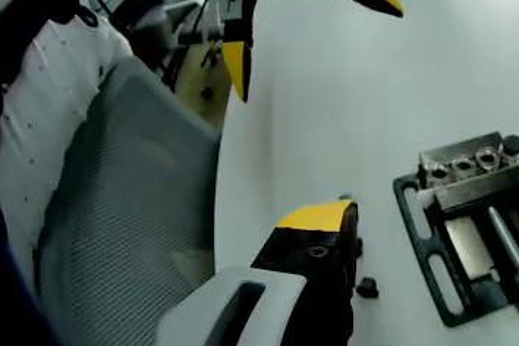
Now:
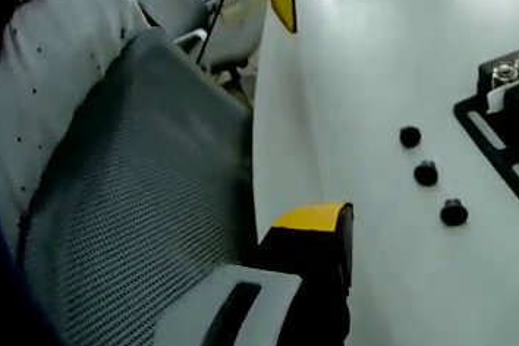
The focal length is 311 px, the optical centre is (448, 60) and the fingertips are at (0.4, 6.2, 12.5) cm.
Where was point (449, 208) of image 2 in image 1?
[363, 287]
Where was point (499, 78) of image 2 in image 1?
[431, 178]
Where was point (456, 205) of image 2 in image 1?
[370, 286]
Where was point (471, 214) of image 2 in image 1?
[382, 297]
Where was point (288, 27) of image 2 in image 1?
[240, 96]
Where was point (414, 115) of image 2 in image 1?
[356, 181]
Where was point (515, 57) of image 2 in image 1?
[456, 154]
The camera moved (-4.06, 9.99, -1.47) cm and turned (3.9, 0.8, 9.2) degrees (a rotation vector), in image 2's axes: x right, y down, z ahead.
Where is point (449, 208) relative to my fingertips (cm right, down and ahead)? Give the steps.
Same point in image 1: (363, 287)
Lens distortion: too large to triangulate
Depth ≈ 19.0 cm
Right of the camera ≈ 0.0 cm
Down from the camera ≈ 9.8 cm
Offset = (right, down, depth) - fingertips = (0.0, 9.8, 19.0) - (0.4, 6.2, 12.5) = (-0.4, 3.6, 6.5) cm
Between the fingers? no
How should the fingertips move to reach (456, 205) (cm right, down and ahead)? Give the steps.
Same point in image 1: (370, 286)
Lens distortion: too large to triangulate
Depth ≈ 19.1 cm
Right of the camera ≈ 0.5 cm
Down from the camera ≈ 9.7 cm
Offset = (right, down, depth) - fingertips = (0.5, 9.7, 19.1) - (0.4, 6.2, 12.5) = (0.1, 3.5, 6.6) cm
Between the fingers? no
